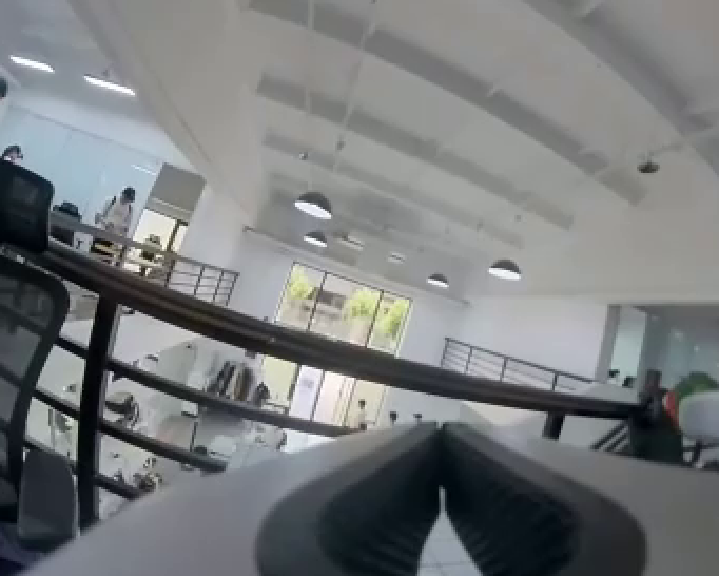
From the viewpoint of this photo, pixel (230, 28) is 2.90 m away.
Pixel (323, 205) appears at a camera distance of 4.07 m.
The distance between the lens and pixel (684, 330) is 3.84 m.
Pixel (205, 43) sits 2.69 m from the camera.
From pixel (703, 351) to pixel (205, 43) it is 8.35 m.
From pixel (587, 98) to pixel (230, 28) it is 3.95 m.
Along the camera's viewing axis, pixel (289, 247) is 6.66 m out.
